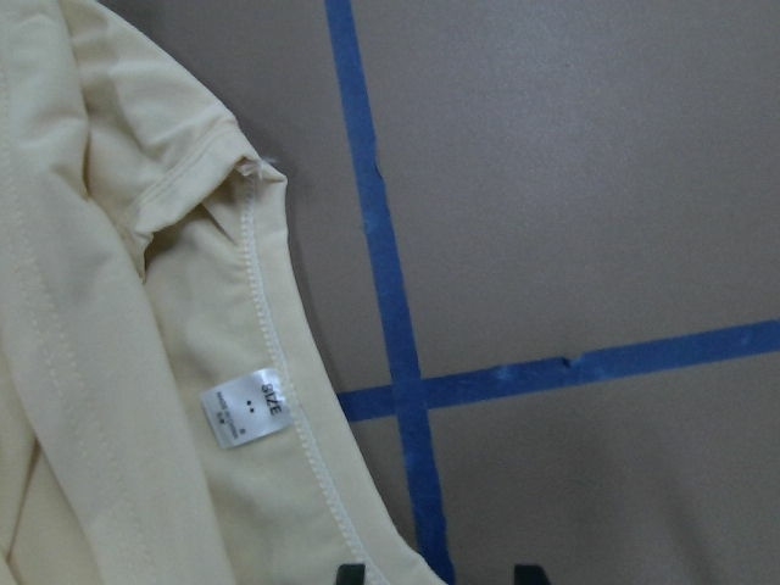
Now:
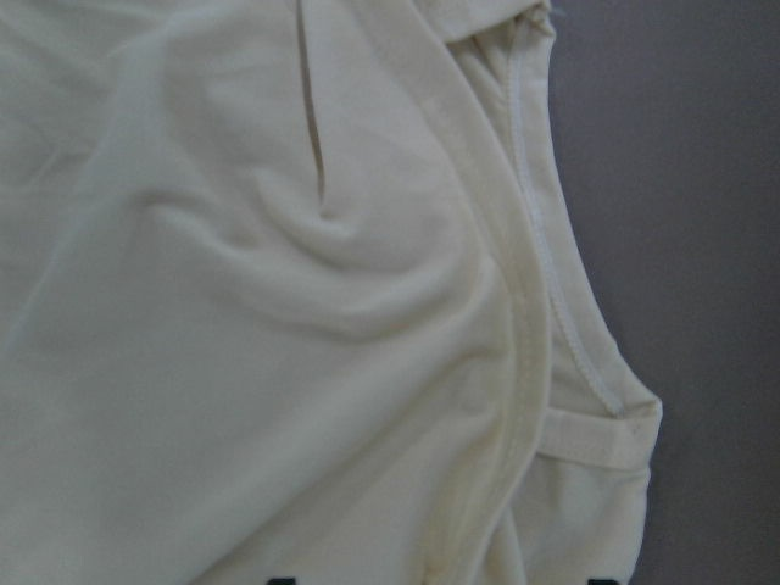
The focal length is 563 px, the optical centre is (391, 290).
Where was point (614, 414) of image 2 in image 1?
out of view
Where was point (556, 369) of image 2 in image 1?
out of view
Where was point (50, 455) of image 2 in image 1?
out of view
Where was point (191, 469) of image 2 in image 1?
out of view
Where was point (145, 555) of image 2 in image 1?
out of view
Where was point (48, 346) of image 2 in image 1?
out of view
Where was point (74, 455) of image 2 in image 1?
out of view
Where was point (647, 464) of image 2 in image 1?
out of view
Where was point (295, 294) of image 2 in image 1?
out of view
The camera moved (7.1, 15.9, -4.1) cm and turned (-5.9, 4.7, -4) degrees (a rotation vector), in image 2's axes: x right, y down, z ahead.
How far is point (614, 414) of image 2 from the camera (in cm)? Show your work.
In image 1: out of view, so can't triangulate
Estimated depth ~ 20.7 cm
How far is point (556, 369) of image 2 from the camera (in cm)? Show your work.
In image 1: out of view, so can't triangulate
Estimated depth ~ 20.9 cm
